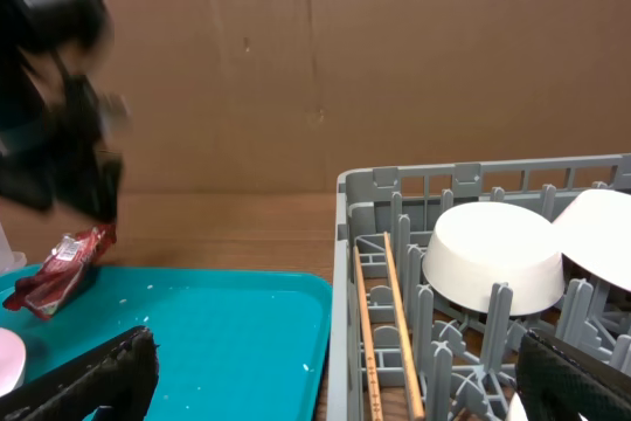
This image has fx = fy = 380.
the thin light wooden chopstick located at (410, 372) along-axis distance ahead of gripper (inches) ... 4.7
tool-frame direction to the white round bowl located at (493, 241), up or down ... down
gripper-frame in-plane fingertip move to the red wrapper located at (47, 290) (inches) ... left 11.7, down 6.5
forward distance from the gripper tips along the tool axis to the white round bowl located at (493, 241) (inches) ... 7.4
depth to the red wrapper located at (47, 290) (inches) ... 15.1
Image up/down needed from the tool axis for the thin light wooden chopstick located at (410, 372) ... down
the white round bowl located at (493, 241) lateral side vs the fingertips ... right
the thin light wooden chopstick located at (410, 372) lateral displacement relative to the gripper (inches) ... right 2.0
